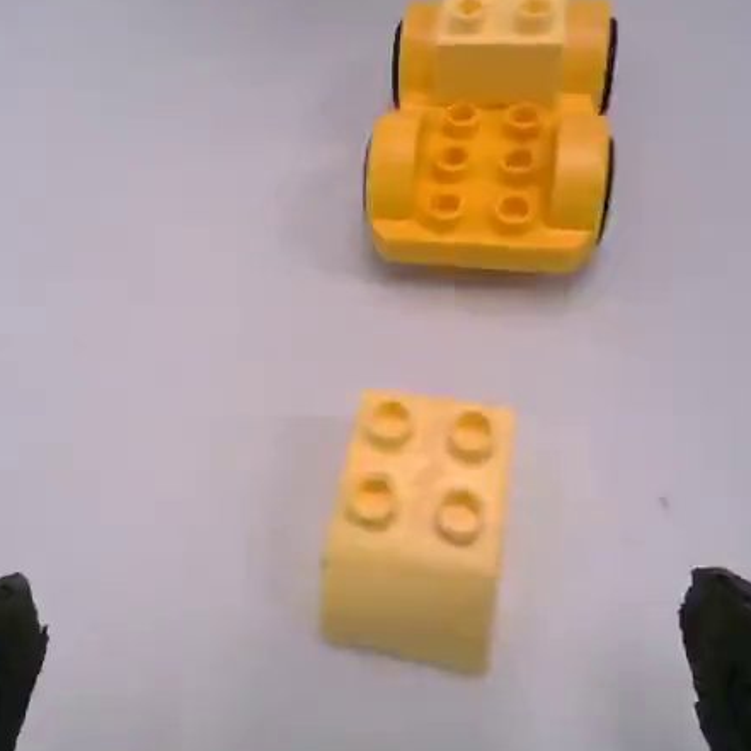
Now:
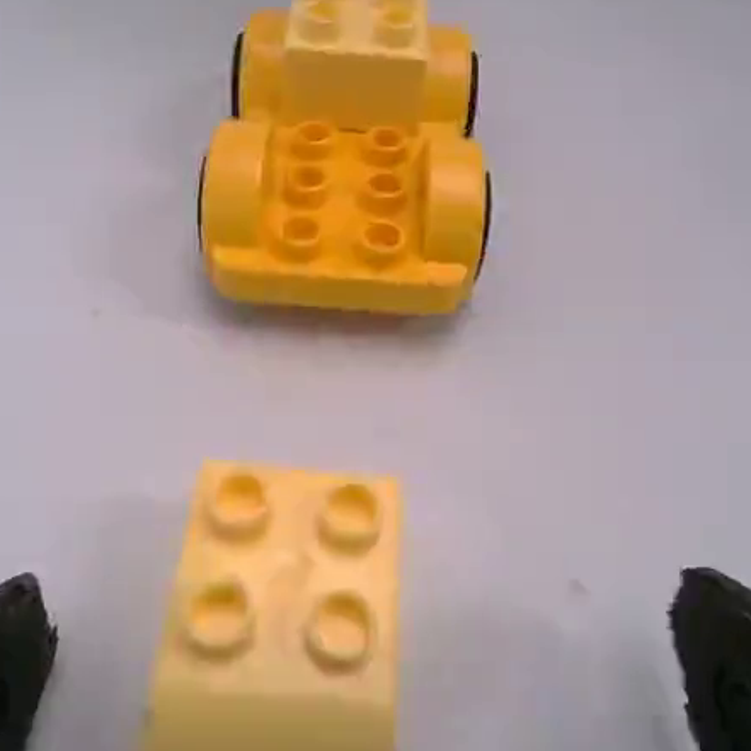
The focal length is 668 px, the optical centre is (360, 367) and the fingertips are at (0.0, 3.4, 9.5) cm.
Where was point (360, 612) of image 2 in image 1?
[476, 503]
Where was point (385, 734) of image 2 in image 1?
[489, 590]
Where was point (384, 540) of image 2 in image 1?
[498, 454]
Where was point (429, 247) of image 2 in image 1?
[555, 216]
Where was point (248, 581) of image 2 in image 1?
[395, 476]
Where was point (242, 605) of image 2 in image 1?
[390, 492]
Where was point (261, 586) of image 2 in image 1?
[404, 480]
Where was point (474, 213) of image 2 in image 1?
[595, 186]
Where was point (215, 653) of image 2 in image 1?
[371, 522]
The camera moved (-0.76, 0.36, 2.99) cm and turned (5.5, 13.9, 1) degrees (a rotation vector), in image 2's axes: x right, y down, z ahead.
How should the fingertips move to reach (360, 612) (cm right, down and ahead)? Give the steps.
Match in image 1: (476, 503)
Lens distortion: small
With the camera's turn undone = (476, 503) rotated by (-5.5, -13.9, -1) degrees = (316, 569)
Disparity in x = 316 - 360 = -44 px
Pixels from centre = 316 - 360 = -44 px
Depth = (focal length * move right - pixels from centre * move ahead) / disparity = (668 * (-0.76) - (-44) * 2.99) / (-44) = (-507.68 - (-131.56)) / (-44) = -376.12 / (-44) = 8.5 cm
Right of the camera = (x - centre x) * depth / focal length = (360 - 360) * 8.5 / 668 = 0.0 cm
Down from the camera = (y - centre y) * depth / focal length = (612 - 367) * 8.5 / 668 = 3.1 cm
From the fingertips = (right, down, depth) - fingertips = (0.0, 3.1, 8.5) - (0.0, 3.4, 9.5) = (0.0, -0.3, -1.0) cm
Is that point where the fingertips would close? yes
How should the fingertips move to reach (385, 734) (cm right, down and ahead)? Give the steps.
Match in image 1: (489, 590)
Lens distortion: small
With the camera's turn undone = (489, 590) rotated by (-5.5, -13.9, -1) degrees = (331, 658)
Disparity in y = 658 - 734 = -76 px
Pixels from centre = 658 - 367 = 291 px
Depth = (focal length * move down - pixels from centre * move ahead) / disparity = (668 * 0.36 - 291 * 2.99) / (-76) = (240.48 - 870.09) / (-76) = -629.61 / (-76) = 8.3 cm
Right of the camera = (x - centre x) * depth / focal length = (385 - 360) * 8.3 / 668 = 0.3 cm
Down from the camera = (y - centre y) * depth / focal length = (734 - 367) * 8.3 / 668 = 4.6 cm
From the fingertips = (right, down, depth) - fingertips = (0.3, 4.6, 8.3) - (0.0, 3.4, 9.5) = (0.3, 1.2, -1.2) cm
Is that point where the fingertips would close? yes
